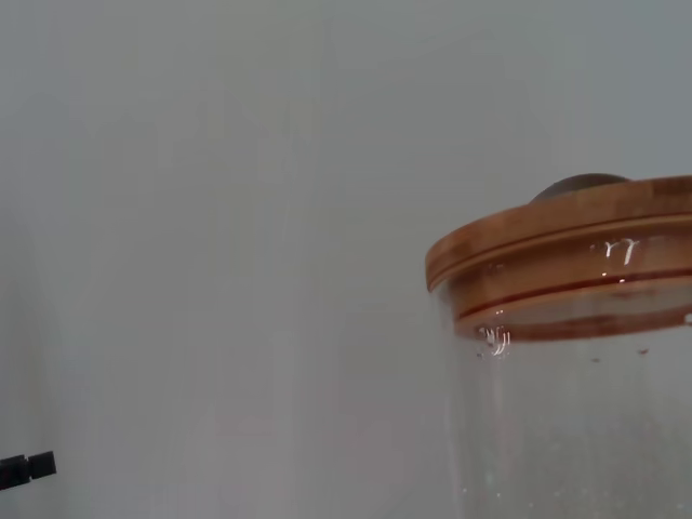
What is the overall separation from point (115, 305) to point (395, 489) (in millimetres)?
204

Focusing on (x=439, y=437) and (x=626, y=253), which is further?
(x=439, y=437)

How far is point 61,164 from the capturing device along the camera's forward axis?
43.8 cm

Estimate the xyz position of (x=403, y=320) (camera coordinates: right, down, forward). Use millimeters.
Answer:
(29, 34, 373)

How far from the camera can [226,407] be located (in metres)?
0.387

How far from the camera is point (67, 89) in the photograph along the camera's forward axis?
1.466 ft

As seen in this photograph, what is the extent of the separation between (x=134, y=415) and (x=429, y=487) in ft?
0.593

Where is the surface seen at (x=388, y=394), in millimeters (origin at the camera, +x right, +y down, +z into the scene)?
(20, 75, 368)

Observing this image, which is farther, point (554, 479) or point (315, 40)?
point (315, 40)

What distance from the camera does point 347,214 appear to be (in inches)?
15.42

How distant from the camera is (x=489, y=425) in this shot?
0.895ft

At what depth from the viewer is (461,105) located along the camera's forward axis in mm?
390

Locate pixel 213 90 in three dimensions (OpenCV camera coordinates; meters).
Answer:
(-0.090, -0.110, 0.425)

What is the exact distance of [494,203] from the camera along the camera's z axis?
0.375 metres

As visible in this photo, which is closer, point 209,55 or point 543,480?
point 543,480

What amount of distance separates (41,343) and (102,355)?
4.3 cm

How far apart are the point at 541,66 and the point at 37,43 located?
33.8 centimetres

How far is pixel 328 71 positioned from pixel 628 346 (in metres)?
0.248

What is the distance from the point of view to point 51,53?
0.454 metres

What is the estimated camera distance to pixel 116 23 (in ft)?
1.469

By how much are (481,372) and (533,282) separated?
0.056 m
